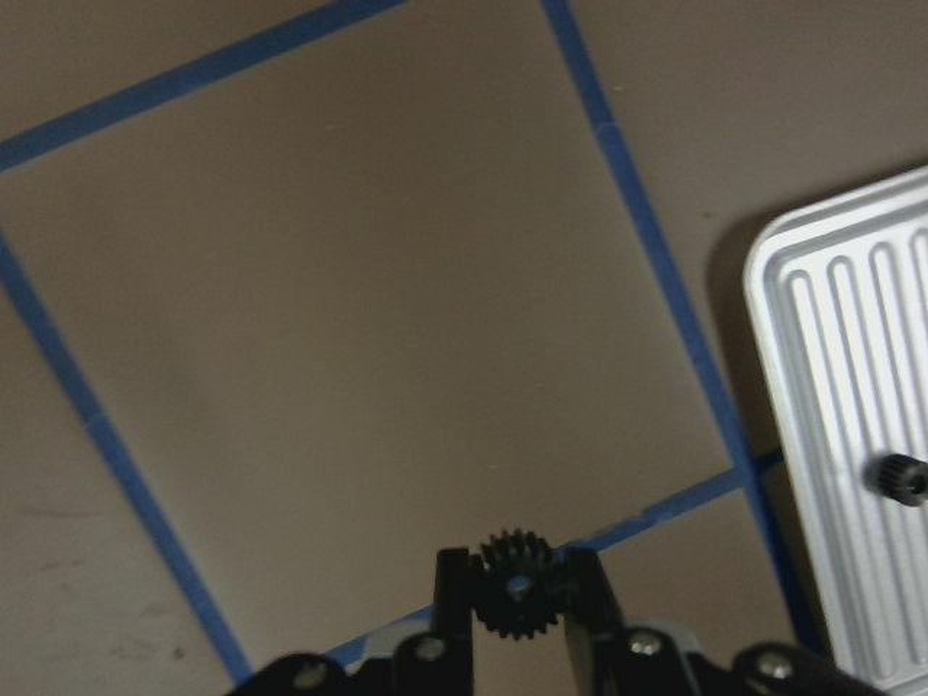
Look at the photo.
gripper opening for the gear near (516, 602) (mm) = 17
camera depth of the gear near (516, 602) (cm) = 14
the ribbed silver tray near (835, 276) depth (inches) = 11
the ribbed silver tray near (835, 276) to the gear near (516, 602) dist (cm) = 23
